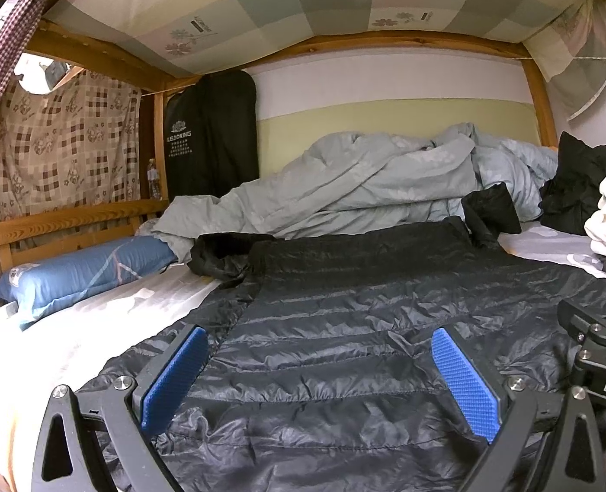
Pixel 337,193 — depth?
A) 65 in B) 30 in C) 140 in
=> B) 30 in
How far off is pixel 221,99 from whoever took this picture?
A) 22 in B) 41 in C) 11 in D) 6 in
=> B) 41 in
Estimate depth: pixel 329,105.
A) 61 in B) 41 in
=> B) 41 in
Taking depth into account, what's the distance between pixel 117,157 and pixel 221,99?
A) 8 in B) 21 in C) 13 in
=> B) 21 in
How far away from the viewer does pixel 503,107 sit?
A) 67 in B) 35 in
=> B) 35 in
